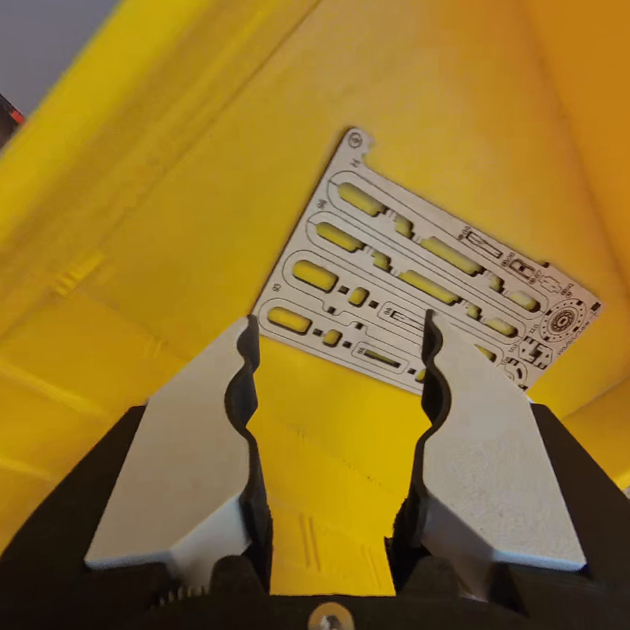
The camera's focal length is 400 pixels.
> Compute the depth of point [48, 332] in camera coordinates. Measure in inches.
Roughly 5 inches
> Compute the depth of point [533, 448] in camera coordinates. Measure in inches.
Roughly 3 inches
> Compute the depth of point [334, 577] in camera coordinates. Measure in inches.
Roughly 6 inches
